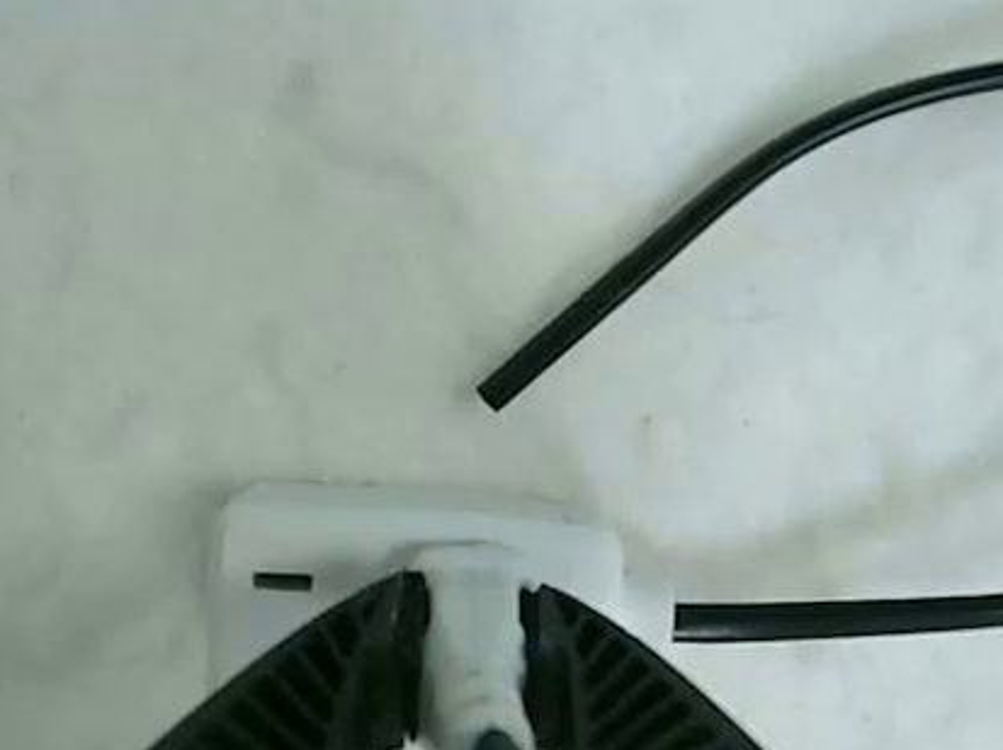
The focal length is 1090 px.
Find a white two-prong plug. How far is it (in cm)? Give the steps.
Location: (467, 675)
Opposite edges: (420, 683), (522, 677)
Apparent span = √((522 - 420)² + (683 - 677)²) = 102 px
Physical span ≈ 1.2 cm
Distance from the camera = focal length × physical span / apparent span = 1090 × 1.2 / 102 = 12.8 cm
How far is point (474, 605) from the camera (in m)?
0.13
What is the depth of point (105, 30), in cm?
13.9
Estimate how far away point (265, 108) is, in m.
0.14
